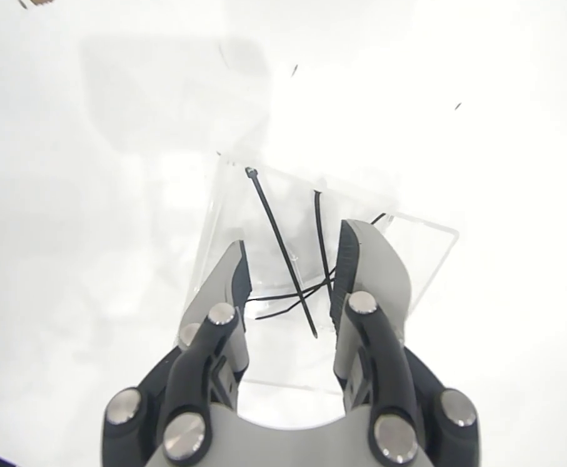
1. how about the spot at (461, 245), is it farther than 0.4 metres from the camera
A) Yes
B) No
B
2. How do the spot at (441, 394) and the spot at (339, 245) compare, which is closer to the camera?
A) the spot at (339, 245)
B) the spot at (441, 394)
B
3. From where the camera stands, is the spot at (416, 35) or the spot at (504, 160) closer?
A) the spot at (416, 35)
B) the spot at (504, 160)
A
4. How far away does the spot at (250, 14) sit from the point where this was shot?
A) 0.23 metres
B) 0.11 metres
B
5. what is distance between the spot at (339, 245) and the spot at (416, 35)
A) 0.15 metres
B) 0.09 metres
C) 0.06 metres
B
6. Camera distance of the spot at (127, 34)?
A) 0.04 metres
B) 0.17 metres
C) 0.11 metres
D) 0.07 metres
C
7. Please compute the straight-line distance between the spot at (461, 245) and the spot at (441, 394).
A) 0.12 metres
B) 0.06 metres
A
